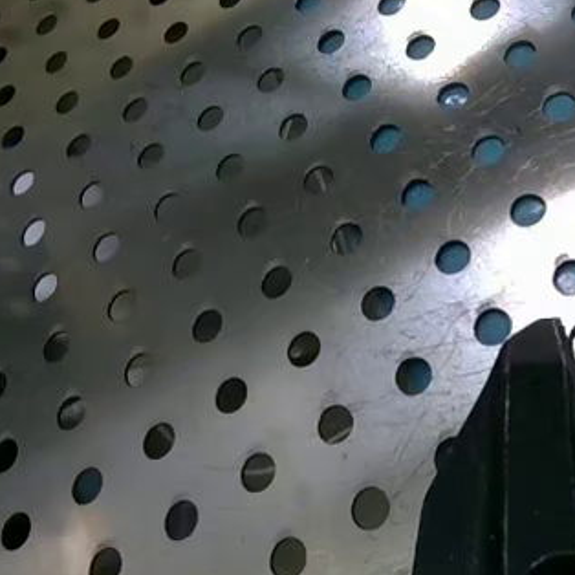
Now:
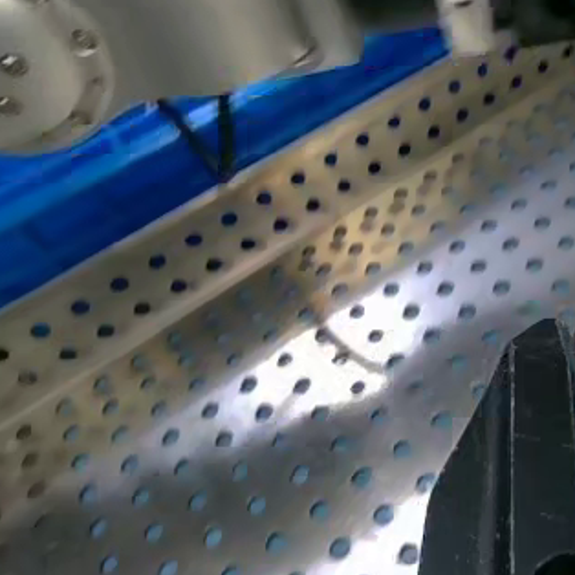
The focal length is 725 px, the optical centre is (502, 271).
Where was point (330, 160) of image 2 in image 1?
out of view
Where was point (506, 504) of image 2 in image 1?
on the gripper
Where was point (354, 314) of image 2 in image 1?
out of view
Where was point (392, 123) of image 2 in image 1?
out of view
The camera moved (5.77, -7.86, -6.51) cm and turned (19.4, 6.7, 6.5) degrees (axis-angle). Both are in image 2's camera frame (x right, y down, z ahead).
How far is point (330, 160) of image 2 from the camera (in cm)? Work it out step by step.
Match in image 1: out of view, so can't triangulate
Estimated depth ≈ 28.5 cm
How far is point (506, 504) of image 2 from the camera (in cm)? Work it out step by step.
Match in image 1: it moves with the camera, so can't triangulate
Estimated depth ≈ 6.4 cm
